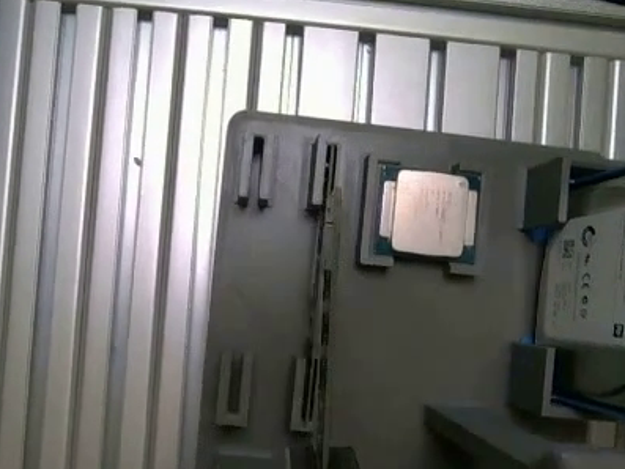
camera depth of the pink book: Not visible.
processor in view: Yes.
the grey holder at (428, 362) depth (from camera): 32.5 cm.
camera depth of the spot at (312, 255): 32.3 cm.
